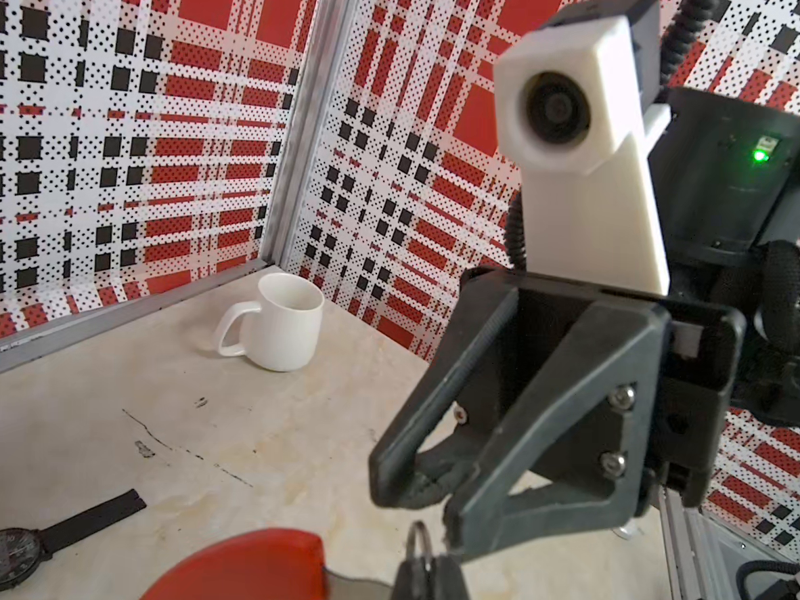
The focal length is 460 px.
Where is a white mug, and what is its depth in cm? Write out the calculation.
Pixel: (276, 333)
Edges: (258, 364), (285, 273)
Apparent size = sqrt((285 - 258)^2 + (364 - 273)^2) = 95 px
Actual size: about 11.2 cm
Depth = focal length * actual size / apparent size = 460 * 11.2 / 95 = 54.2 cm
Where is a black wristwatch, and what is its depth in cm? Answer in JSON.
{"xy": [9, 553], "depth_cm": 31.4}
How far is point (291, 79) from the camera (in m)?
0.66
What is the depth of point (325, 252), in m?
0.80
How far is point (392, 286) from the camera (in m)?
0.78
